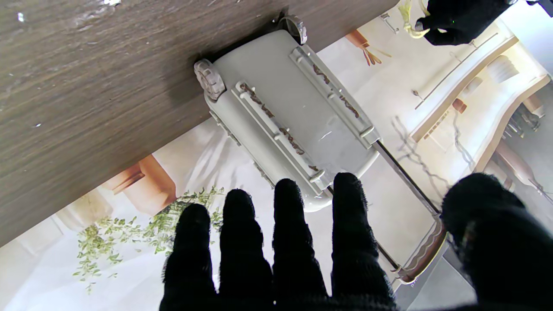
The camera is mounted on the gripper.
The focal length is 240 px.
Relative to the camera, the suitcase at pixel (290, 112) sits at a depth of 0.34 metres.
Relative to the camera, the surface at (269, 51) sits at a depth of 0.36 metres.
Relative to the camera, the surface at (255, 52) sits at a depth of 0.35 metres.
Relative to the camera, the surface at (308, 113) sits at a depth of 0.35 metres.
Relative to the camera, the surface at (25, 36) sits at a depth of 0.17 metres.
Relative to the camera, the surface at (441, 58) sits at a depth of 0.77 metres.
